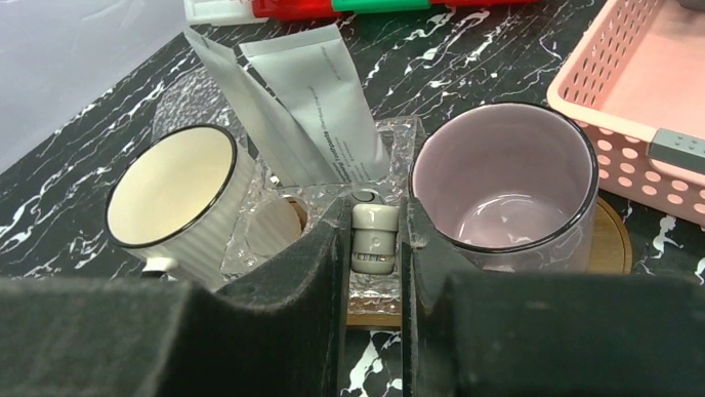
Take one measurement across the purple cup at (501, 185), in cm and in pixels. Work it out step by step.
Actual size: about 8.5 cm
Endpoints: (411, 180), (596, 192)
Size in pixels = sqrt((596 - 411)^2 + (192 - 180)^2) = 185 px
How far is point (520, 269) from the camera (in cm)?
19.4
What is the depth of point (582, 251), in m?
0.213
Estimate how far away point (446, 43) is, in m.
0.470
